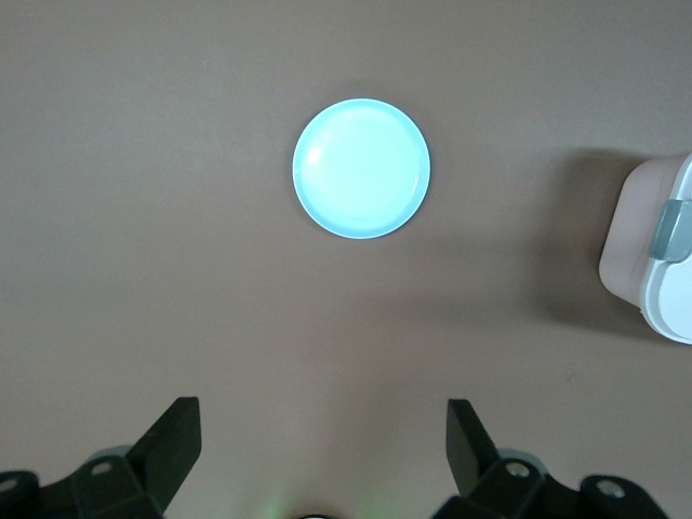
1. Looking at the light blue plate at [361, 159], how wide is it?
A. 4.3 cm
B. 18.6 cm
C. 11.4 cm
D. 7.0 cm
B
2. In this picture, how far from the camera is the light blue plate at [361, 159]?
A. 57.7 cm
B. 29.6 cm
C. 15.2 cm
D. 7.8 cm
A
